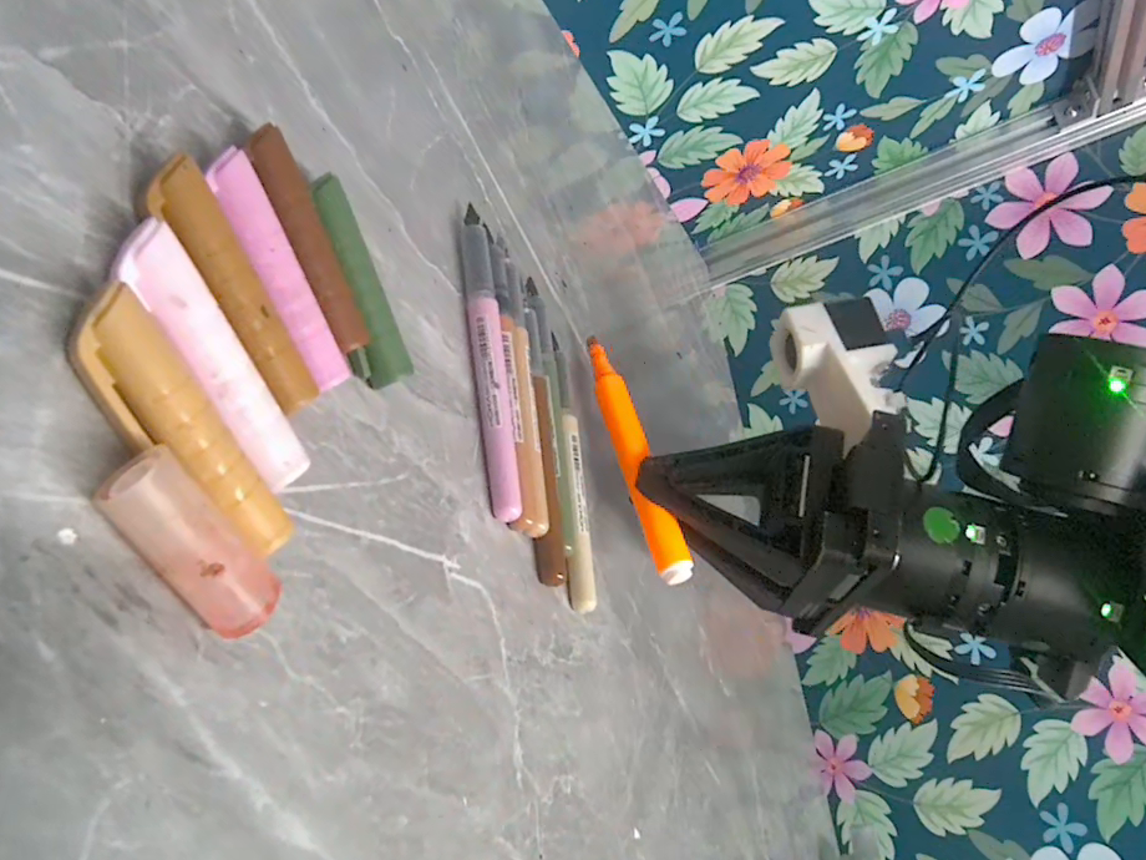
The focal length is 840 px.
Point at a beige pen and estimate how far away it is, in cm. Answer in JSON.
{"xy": [573, 448], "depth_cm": 35.3}
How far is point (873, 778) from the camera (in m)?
0.771
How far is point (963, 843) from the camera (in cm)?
73.0
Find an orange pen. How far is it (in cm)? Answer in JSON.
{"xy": [664, 536], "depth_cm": 38.5}
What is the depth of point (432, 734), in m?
0.231
